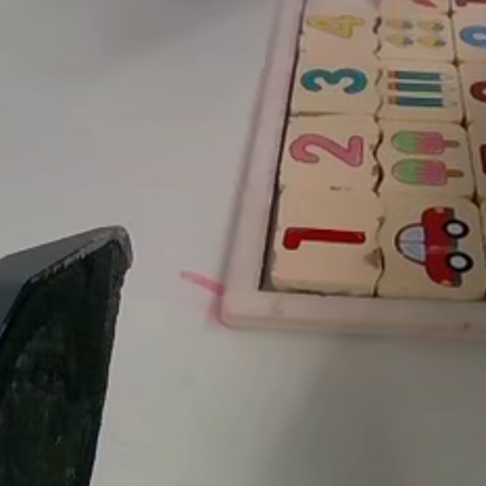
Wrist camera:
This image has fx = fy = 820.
<question>What depth would a depth sensor at the camera report for the puzzle board? Answer in centimetres. Round it. Answer in JSON.</question>
<answer>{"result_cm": 24}</answer>
<question>Does the tile at <430, 238> have a width larger than 5 cm? Answer in JSON.</question>
<answer>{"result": false}</answer>
<question>Checking: how far is the tile at <430, 238> from my camera right now? Answer in centimetres. Round it. Answer in JSON.</question>
<answer>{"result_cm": 21}</answer>
